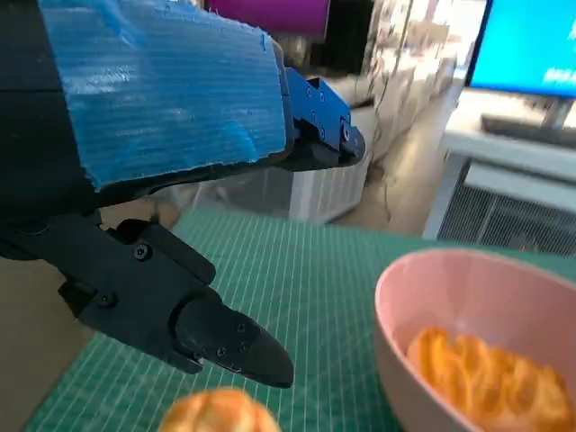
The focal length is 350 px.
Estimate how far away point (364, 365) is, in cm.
30.2
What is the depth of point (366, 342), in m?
0.326
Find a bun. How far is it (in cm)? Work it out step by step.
Position in the image: (218, 413)
Opposite edges: (167, 409), (267, 409)
Apparent span = 267 - 167 = 100 px
Actual span: about 6.1 cm
Distance = focal length * actual span / apparent span = 350 * 6.1 / 100 = 21.4 cm
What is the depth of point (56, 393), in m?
0.245
